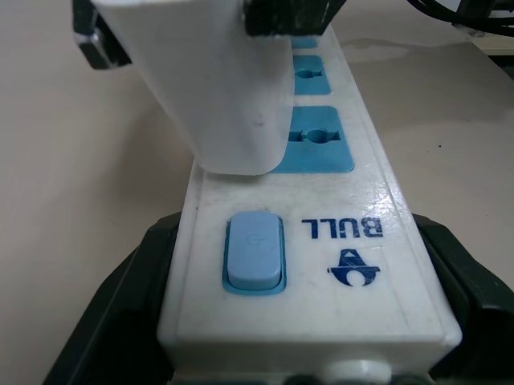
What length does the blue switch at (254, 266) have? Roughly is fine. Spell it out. two centimetres
